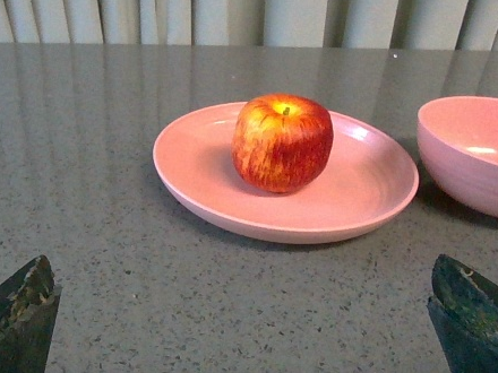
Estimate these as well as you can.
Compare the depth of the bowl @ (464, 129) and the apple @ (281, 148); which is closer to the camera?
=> The apple
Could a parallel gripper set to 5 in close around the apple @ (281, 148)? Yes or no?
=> Yes
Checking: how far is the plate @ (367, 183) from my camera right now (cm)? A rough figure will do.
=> 34 cm
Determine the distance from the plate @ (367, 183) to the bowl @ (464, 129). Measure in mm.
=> 110 mm
